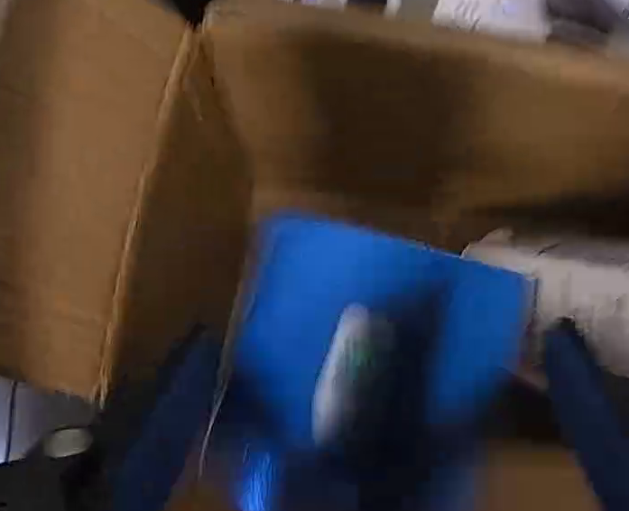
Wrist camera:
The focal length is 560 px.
> Find an open cardboard box. Give the pixel, then the depth in inches.
(478, 119), 9.9 inches
> Based on this photo, what's the distance between pixel (136, 199) and the blurred blue packet at (370, 354)? Tell me briefly.
My estimate is 4.7 inches.
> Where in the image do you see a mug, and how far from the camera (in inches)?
This photo doesn't show any mug.
